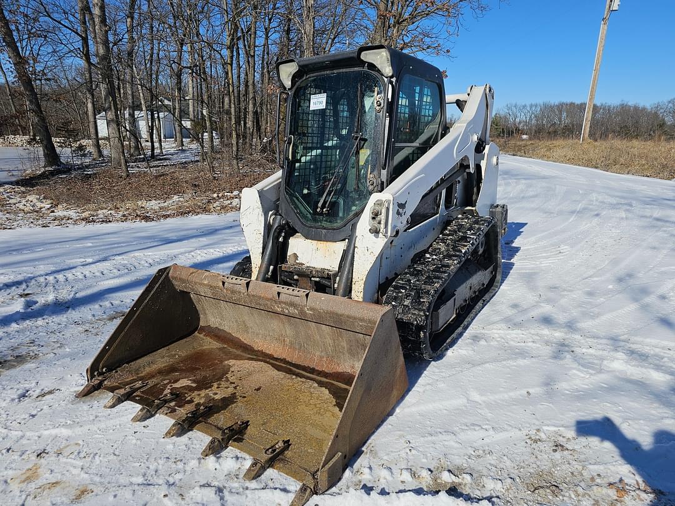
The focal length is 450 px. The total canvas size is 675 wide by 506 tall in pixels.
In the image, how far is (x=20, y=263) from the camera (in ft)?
19.2

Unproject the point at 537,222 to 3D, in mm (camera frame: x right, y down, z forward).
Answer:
(3713, -562, 8297)

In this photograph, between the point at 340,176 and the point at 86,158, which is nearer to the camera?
the point at 340,176

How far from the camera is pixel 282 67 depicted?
13.1ft

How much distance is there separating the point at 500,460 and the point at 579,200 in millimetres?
8937

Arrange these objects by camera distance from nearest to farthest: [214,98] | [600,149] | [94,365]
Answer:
1. [94,365]
2. [214,98]
3. [600,149]

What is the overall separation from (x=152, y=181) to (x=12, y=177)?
255 inches

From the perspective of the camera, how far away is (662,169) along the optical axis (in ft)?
49.1

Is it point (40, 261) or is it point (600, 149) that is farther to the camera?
point (600, 149)

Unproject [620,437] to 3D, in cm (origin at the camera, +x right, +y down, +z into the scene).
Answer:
(162, 106, 257)

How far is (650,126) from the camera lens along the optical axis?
1459 inches

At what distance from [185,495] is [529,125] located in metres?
48.6

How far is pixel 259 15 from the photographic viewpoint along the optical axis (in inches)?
559

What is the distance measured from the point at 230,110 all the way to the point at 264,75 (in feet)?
20.8

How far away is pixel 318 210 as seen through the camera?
376 centimetres

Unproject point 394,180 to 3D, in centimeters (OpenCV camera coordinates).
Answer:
(46, -58, 359)

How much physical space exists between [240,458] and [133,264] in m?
4.21

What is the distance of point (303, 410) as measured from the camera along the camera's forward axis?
2828mm

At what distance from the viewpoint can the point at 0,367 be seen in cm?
344

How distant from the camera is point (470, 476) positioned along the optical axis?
7.65ft

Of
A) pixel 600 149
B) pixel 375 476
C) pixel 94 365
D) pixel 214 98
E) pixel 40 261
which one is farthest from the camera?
pixel 600 149

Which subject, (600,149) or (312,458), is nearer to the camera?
(312,458)

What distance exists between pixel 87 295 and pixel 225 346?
2.21m
